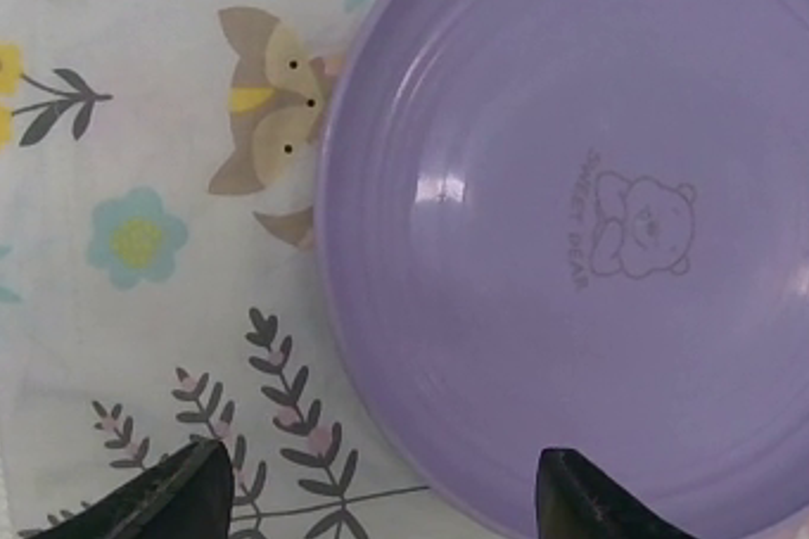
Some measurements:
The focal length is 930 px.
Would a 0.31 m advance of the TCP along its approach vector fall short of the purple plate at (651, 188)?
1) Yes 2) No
2) No
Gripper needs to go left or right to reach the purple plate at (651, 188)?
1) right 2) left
1) right
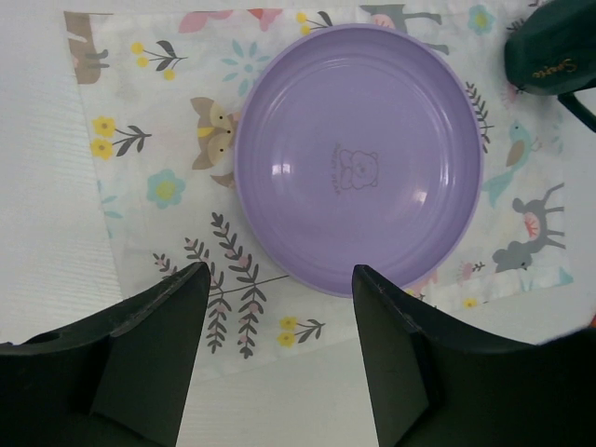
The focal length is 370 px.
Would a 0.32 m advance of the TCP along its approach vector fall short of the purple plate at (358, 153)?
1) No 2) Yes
1) No
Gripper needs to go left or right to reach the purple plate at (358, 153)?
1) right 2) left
1) right
